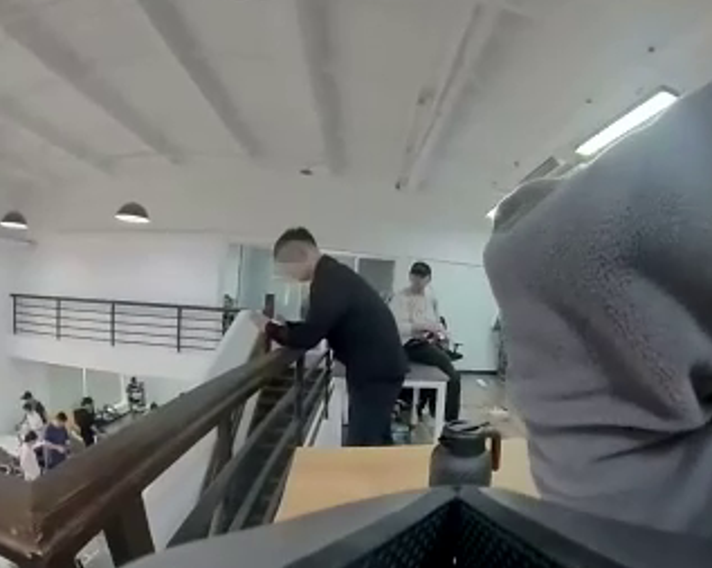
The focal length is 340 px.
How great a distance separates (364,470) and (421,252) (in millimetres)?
5384

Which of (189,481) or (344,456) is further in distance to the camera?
(189,481)

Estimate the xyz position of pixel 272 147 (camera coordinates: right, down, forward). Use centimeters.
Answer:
(-138.5, -219.6, 552.7)

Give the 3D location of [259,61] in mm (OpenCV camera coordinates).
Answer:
(-1121, -2358, 3456)

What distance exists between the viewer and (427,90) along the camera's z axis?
11.100 feet

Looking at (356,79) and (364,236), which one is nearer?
(356,79)

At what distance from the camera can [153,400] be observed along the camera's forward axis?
5895 millimetres

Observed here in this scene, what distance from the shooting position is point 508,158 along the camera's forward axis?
14.075 feet

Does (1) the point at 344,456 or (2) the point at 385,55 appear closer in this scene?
(1) the point at 344,456

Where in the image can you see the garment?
(679,299)

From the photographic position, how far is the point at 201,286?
6348 millimetres

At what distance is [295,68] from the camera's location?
349.2cm

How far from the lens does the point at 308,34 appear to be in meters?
2.84

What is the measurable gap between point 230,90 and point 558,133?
3957mm

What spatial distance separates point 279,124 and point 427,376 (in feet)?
13.61

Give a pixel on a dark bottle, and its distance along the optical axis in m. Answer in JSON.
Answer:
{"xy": [461, 454], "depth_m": 0.573}

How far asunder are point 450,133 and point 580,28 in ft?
7.27

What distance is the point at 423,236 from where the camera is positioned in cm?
601.6

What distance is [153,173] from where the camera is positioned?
6.36 meters
